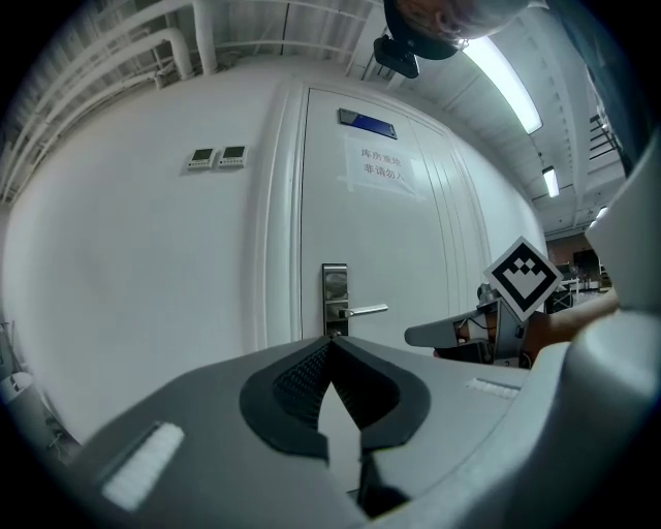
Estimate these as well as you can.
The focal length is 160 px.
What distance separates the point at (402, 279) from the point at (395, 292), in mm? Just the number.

53

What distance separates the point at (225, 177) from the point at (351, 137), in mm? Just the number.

483

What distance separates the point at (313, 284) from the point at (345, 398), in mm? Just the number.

335

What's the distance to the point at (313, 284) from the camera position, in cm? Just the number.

41.3

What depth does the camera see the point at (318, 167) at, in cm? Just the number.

46.6

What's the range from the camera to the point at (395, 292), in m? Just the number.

0.472

